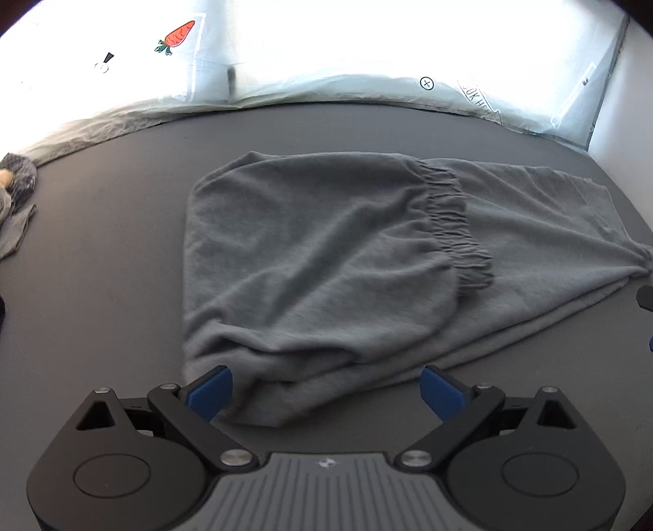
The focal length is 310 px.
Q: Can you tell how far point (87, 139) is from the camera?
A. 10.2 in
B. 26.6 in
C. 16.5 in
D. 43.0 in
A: C
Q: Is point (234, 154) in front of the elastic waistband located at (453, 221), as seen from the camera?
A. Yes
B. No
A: B
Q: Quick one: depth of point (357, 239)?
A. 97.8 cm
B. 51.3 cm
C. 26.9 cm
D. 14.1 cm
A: C
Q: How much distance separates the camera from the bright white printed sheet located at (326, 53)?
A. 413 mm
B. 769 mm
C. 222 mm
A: A
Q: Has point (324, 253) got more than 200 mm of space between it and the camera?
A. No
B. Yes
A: B
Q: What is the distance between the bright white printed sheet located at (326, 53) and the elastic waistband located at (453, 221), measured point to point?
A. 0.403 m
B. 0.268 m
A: A
